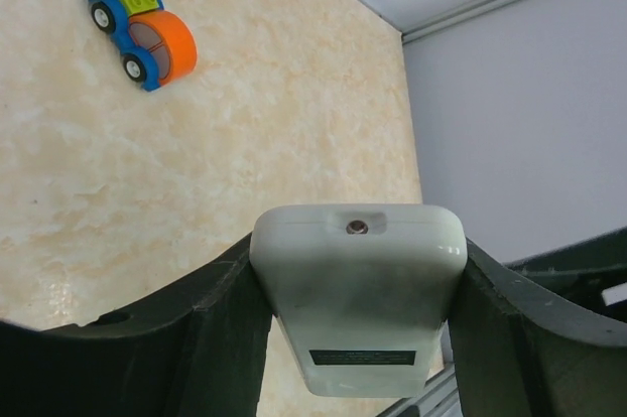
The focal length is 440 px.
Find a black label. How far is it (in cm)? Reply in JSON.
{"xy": [325, 357], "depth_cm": 15.2}
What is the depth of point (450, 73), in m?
0.96
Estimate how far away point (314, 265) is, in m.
0.11
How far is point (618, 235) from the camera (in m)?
0.19
